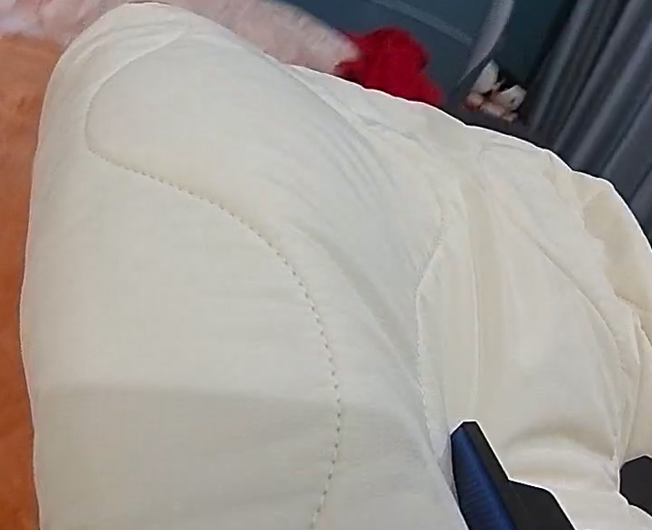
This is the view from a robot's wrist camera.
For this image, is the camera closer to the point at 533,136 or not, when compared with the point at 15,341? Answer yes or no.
No
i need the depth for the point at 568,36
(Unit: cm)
205 cm
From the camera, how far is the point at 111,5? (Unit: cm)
107 cm
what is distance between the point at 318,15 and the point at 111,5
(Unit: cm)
74 cm
